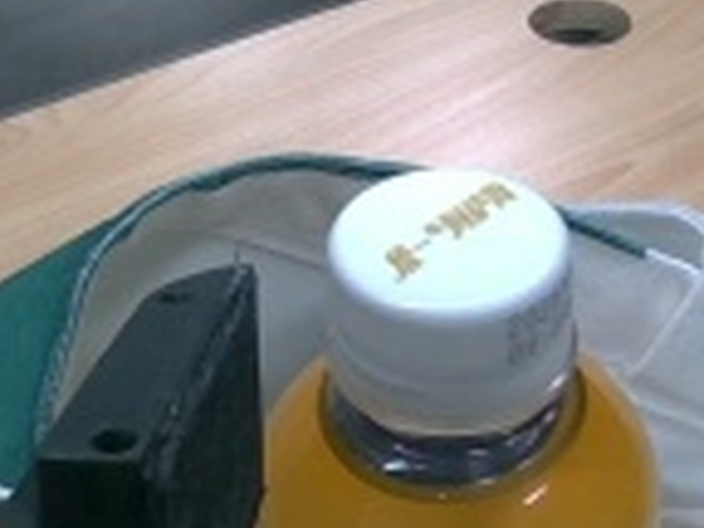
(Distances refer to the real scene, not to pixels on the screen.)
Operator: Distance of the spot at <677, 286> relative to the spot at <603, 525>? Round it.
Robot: ~6 cm
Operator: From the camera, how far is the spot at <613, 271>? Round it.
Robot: It's 18 cm away.
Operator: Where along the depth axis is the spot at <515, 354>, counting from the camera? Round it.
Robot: Its depth is about 12 cm.
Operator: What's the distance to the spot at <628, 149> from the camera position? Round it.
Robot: 43 cm or so.
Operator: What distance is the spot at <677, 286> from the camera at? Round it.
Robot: Estimated at 18 cm.
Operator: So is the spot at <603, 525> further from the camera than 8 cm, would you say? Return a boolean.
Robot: true
